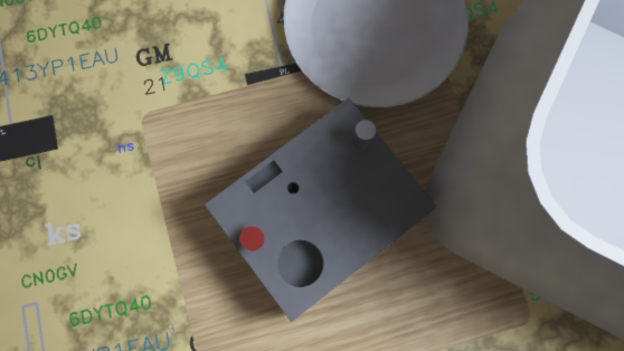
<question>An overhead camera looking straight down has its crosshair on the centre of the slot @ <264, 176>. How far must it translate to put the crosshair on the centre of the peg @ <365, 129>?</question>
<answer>4.0 inches.</answer>
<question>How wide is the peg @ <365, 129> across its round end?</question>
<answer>0.7 inches.</answer>
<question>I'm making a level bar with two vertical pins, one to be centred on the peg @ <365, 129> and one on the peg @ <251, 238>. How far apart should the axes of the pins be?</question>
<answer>5.6 inches.</answer>
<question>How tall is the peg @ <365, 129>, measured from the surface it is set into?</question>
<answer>1.4 inches.</answer>
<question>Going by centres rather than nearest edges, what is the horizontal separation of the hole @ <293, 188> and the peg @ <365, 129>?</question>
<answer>3.2 inches.</answer>
